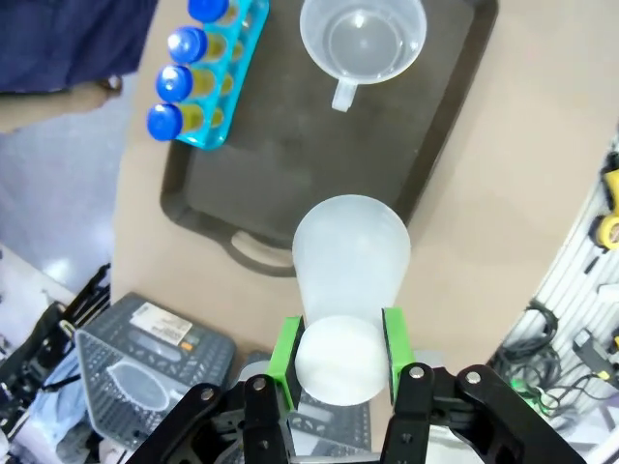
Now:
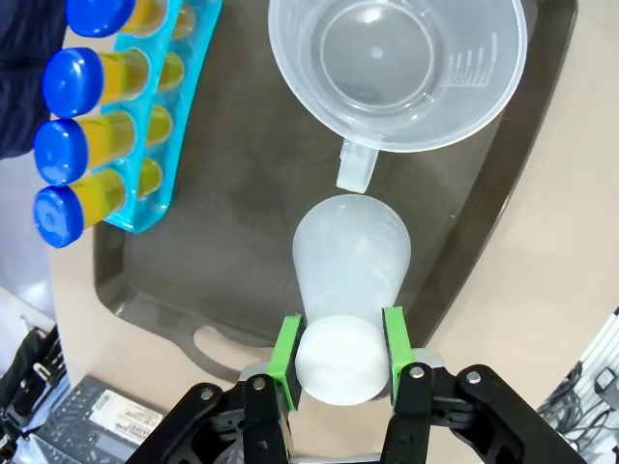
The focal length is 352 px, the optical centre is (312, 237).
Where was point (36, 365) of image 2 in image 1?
[62, 322]
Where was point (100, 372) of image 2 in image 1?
[142, 289]
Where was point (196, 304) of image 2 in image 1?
[235, 215]
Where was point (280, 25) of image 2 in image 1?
[304, 26]
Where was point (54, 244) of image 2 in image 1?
[158, 137]
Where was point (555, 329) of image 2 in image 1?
[509, 252]
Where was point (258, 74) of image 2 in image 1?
[289, 56]
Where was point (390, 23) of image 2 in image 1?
[371, 26]
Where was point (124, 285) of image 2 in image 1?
[181, 201]
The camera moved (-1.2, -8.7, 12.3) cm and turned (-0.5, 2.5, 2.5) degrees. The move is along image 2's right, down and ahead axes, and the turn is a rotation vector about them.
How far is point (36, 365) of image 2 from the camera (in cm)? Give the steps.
Match in image 1: (62, 322)
Lens distortion: too large to triangulate
Depth by eye ~ 83.4 cm
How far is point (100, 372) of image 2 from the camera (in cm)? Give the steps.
Match in image 1: (142, 289)
Lens distortion: too large to triangulate
Depth by eye ~ 37.2 cm
